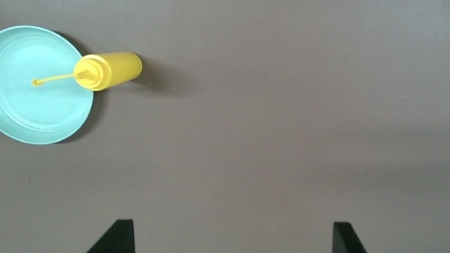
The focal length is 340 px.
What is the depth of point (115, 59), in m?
0.482
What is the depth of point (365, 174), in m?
0.610
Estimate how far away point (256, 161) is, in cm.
60.5
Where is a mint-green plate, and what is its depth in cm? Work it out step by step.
Pixel: (41, 115)
Edge pixels: (35, 26), (35, 144)
Size in pixels = 144 - 26 = 118 px
Physical size ≈ 19.8 cm
Depth = focal length * physical size / size in pixels = 340 * 19.8 / 118 = 57.1 cm
